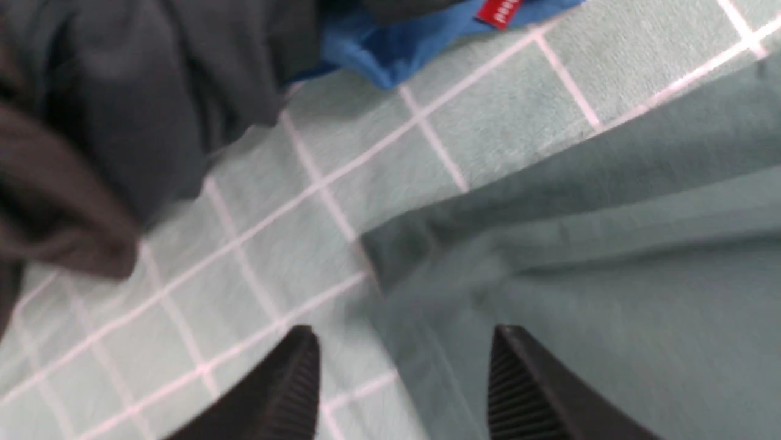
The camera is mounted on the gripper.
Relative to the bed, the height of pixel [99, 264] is three centimetres.
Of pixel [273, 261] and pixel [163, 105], pixel [163, 105] is higher.
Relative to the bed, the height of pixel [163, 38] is six centimetres.
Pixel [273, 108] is two centimetres above the bed.
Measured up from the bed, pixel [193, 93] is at four centimetres.
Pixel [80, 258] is four centimetres above the bed.
